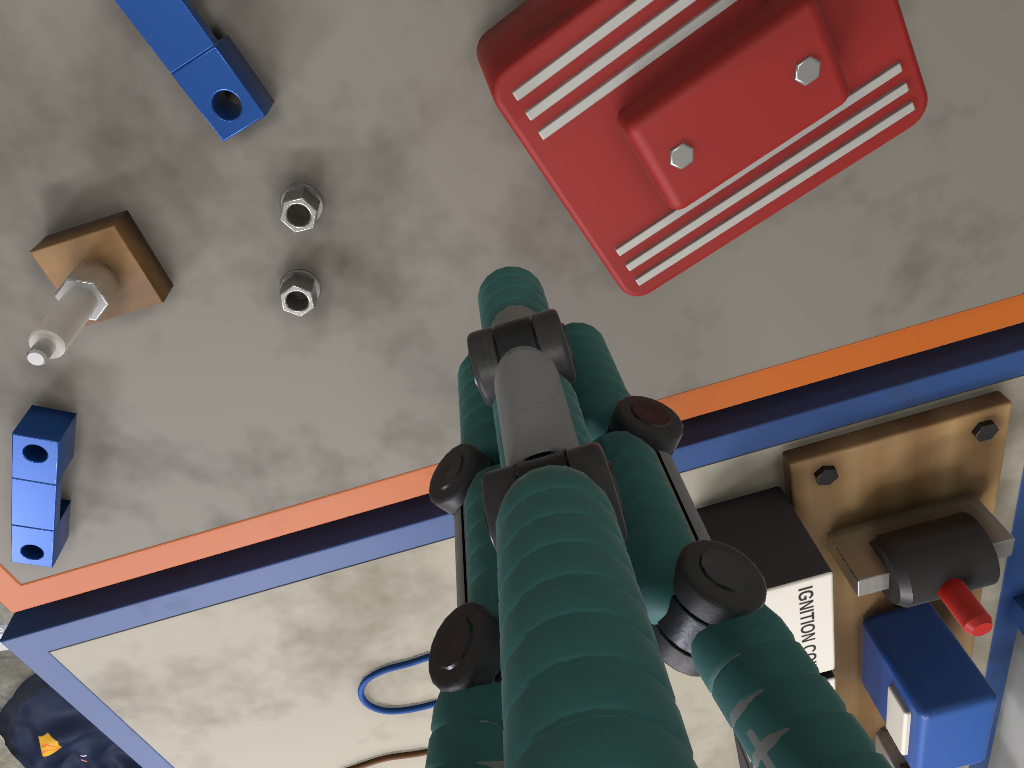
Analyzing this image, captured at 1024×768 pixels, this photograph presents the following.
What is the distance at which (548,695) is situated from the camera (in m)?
0.061

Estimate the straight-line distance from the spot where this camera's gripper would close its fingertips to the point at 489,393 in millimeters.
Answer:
41

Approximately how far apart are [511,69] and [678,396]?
0.201m

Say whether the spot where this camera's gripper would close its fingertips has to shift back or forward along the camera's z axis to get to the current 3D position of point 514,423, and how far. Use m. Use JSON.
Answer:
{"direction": "back", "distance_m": 0.060}

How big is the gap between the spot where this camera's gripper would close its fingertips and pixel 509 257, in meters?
0.148

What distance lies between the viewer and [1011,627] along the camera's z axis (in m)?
0.519

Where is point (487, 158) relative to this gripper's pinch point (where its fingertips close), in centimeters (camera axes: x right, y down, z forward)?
(-1.4, -8.4, 11.4)

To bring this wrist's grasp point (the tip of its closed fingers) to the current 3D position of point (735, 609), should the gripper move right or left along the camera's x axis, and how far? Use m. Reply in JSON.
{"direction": "right", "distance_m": 0.030}

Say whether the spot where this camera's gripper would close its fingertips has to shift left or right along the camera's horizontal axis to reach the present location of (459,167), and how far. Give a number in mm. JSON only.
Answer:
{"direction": "left", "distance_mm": 25}

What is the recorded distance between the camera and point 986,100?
0.987 feet

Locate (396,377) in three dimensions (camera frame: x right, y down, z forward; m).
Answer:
(-0.054, -0.003, 0.342)

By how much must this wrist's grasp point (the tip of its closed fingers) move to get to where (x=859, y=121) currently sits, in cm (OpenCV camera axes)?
(10.5, -7.8, 5.6)

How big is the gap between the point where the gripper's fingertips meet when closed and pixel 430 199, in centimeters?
14.4

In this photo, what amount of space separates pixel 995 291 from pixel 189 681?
49.2 cm

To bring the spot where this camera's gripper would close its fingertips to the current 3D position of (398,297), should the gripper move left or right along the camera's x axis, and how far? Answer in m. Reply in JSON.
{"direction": "left", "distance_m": 0.053}

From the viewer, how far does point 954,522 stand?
389mm

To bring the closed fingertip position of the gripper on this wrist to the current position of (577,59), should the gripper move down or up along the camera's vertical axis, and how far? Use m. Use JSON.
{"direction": "up", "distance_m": 0.089}

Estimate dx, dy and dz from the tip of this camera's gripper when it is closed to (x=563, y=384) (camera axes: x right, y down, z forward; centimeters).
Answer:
(0.5, 0.5, -4.3)

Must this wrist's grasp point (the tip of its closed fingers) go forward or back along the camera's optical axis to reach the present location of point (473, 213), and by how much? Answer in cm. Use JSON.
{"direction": "forward", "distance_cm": 12.6}

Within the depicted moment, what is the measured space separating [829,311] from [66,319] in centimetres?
31.7
